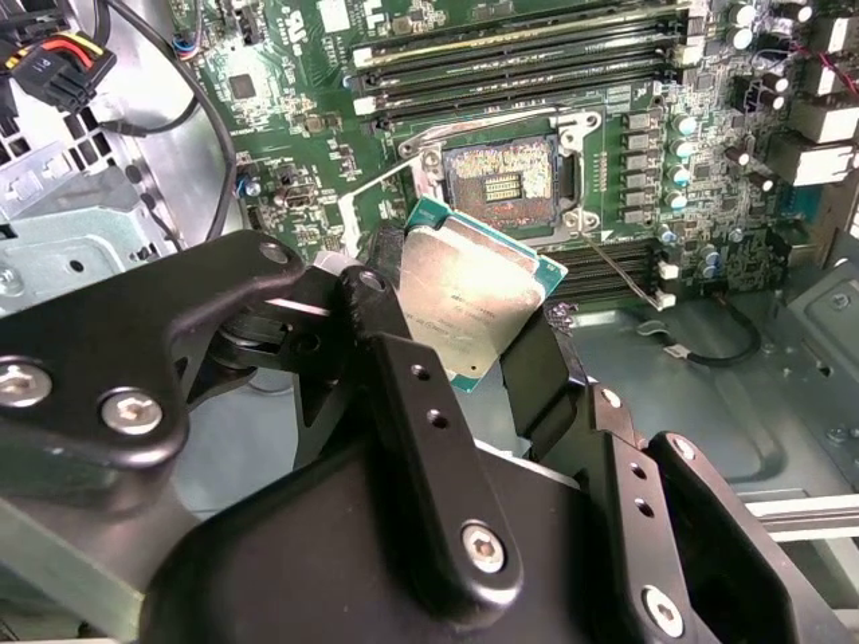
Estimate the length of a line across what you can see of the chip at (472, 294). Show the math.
Real span ≈ 4.1 cm
Edge pixels: (404, 239), (517, 331)
Span in the image = sqrt((517 - 404)^2 + (331 - 239)^2) = 146 px
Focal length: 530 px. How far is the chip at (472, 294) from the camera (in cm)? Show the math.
Distance from the camera = focal length * real span / span in the image = 530 * 4.1 / 146 = 14.9 cm
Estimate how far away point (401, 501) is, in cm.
7.0
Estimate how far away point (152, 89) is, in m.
0.270
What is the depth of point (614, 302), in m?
0.328
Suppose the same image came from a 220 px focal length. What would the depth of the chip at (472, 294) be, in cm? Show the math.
Distance from the camera = focal length * real span / span in the image = 220 * 4.1 / 146 = 6.2 cm
